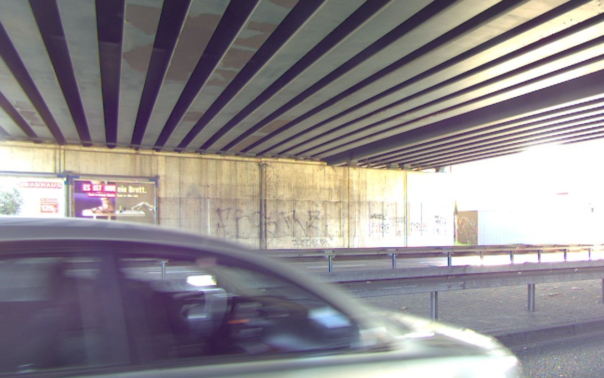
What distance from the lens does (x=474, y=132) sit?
2347 cm

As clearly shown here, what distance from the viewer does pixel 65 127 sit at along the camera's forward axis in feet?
71.2

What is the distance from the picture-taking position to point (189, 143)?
25485mm

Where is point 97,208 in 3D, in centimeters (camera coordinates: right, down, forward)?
(-919, 84, 2386)

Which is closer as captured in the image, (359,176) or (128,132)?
(128,132)

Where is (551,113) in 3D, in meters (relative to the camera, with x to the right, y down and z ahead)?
(9.35, -2.69, 19.31)

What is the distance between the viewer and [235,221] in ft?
88.5

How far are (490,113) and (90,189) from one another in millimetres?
17340

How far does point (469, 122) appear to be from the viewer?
67.5 feet

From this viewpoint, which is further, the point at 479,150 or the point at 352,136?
the point at 479,150

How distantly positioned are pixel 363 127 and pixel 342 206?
365 inches

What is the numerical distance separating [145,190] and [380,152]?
42.3 ft

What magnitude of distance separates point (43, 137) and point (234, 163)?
872 centimetres

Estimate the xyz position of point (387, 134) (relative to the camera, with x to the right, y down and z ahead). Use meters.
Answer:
(4.42, -2.72, 27.03)

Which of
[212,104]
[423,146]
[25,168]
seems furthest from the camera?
[423,146]

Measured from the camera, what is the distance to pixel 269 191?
91.8ft

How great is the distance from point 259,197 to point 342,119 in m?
9.23

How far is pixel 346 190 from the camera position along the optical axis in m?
30.3

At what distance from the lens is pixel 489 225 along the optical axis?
36.6m

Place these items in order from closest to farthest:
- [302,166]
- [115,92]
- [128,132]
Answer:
[115,92] → [128,132] → [302,166]

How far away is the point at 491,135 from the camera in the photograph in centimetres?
2375

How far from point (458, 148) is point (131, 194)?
1682cm

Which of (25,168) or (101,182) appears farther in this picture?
(101,182)
